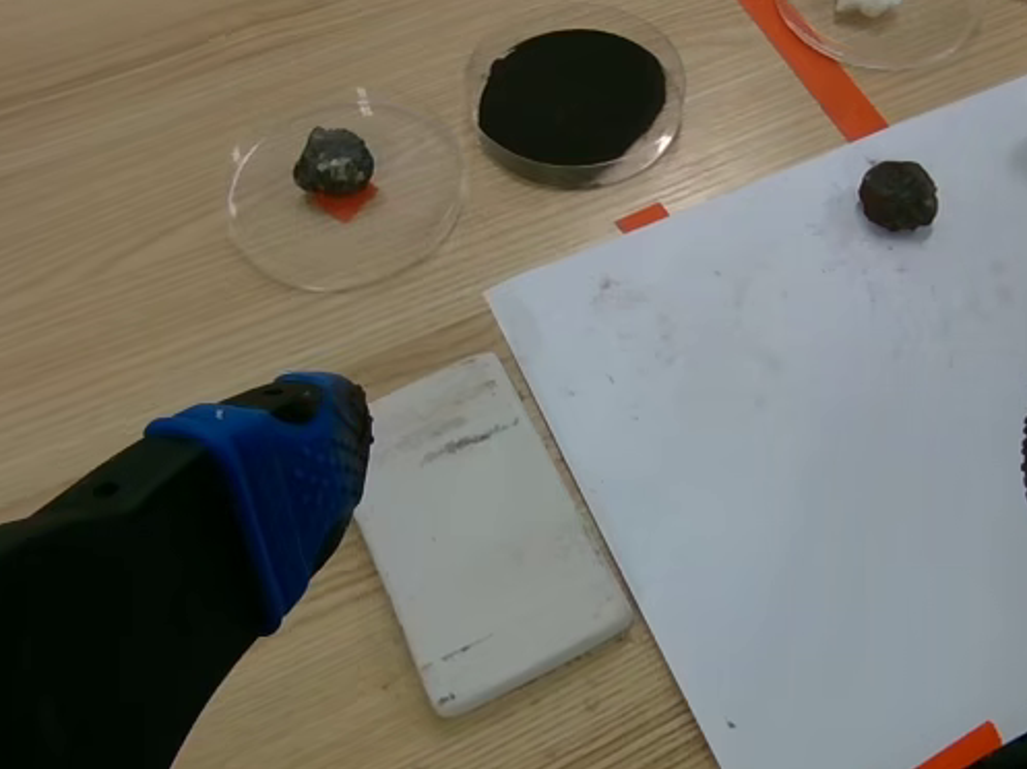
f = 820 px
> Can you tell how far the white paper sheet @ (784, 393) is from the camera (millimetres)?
around 282 millimetres
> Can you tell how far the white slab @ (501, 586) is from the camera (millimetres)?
around 244 millimetres
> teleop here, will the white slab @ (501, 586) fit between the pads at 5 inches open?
yes
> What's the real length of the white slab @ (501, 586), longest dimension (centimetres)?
around 10.4 centimetres
